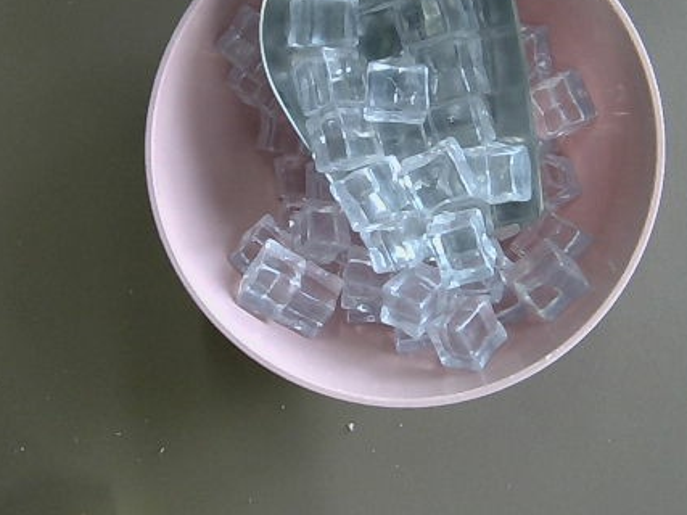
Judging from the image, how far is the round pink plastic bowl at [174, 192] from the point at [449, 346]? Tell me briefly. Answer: ~12.8 centimeters
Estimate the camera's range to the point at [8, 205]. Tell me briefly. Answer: I'd say 38.8 centimeters.
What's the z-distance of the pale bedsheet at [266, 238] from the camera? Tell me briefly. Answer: This photo doesn't show any pale bedsheet.
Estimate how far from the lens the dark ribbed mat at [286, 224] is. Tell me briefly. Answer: I can't spot any dark ribbed mat.
